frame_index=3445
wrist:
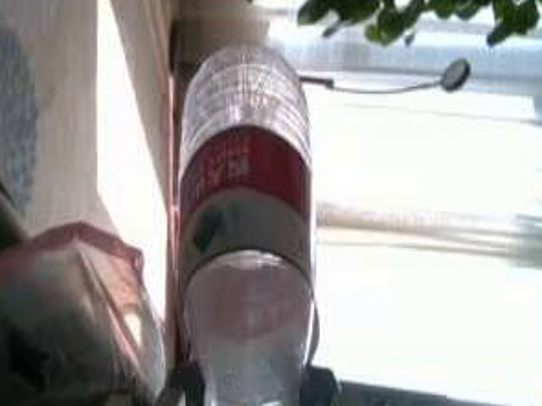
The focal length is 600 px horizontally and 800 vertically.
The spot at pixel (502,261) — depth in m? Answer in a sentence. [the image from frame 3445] I'd say 3.33 meters.
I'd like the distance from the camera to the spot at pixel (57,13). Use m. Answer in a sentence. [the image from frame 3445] Its depth is about 1.49 meters.
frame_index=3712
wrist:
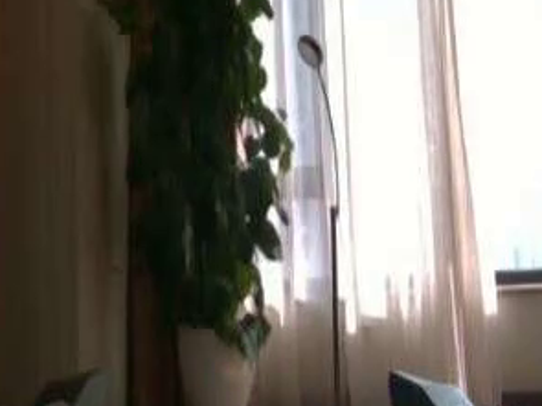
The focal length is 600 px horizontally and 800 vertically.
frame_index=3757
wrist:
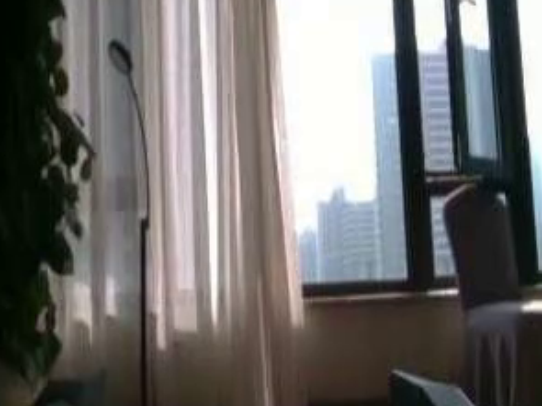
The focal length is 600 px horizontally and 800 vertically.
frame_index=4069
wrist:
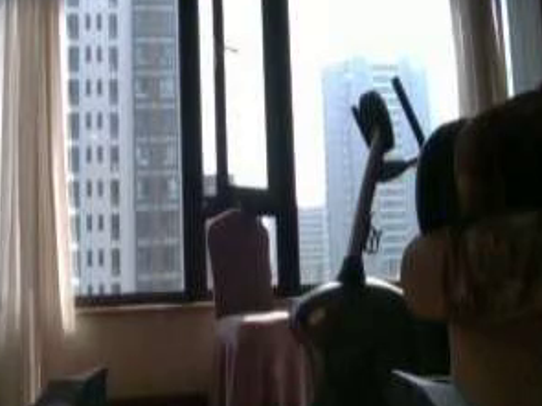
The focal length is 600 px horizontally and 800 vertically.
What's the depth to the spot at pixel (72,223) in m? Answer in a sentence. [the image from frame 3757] That's 2.21 meters.
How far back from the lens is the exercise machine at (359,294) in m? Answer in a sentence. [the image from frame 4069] I'd estimate 2.94 meters.
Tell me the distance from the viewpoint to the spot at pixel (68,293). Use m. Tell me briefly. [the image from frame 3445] Around 0.41 meters.
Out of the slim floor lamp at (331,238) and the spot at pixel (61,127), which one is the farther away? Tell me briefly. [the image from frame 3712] The slim floor lamp at (331,238).
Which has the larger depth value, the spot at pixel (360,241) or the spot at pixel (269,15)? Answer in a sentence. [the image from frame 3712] The spot at pixel (360,241) sits farther back.
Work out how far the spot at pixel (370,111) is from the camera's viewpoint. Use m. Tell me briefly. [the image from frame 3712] 3.12 meters or so.
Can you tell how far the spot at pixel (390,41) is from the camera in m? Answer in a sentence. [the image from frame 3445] The spot at pixel (390,41) sits about 2.60 meters away.
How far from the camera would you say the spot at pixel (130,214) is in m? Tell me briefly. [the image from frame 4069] Estimated at 3.69 meters.
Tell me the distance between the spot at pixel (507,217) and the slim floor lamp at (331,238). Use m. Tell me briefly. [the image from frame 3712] 1.00 meters or so.
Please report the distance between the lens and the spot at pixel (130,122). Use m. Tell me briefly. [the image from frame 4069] Close to 3.75 meters.
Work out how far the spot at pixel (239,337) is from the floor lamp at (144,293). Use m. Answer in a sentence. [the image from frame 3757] It's about 0.49 meters.
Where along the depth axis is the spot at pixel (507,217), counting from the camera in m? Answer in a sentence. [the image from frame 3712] The camera is 3.28 meters from the spot at pixel (507,217).
